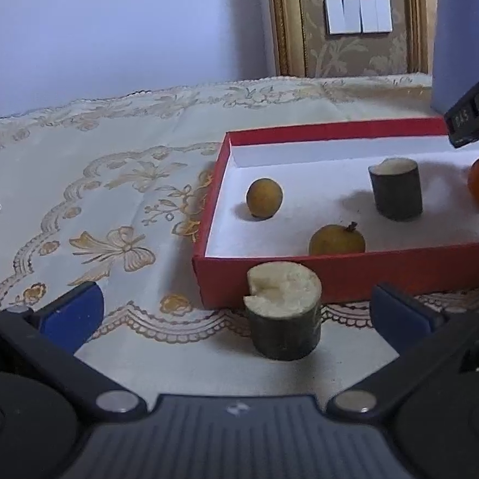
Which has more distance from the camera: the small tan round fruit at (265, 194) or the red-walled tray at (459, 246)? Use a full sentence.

Of the red-walled tray at (459, 246) and the small tan round fruit at (265, 194), the more distant from the viewpoint is the small tan round fruit.

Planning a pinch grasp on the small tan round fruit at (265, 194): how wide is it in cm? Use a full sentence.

The small tan round fruit at (265, 194) measures 2.5 centimeters across.

